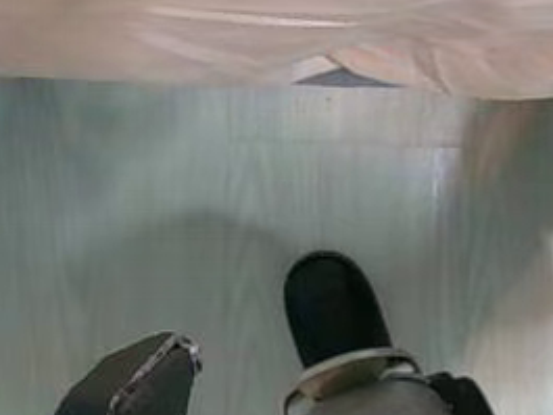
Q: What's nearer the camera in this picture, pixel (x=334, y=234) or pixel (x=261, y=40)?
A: pixel (x=261, y=40)
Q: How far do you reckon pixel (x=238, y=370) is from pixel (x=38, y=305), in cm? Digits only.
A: 15.7
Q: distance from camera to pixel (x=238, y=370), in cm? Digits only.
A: 65.5
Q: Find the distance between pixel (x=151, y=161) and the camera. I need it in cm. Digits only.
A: 64.9
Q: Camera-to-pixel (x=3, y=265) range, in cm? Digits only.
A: 66.2
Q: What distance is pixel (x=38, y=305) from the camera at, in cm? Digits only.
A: 66.3
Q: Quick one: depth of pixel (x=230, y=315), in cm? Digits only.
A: 65.3
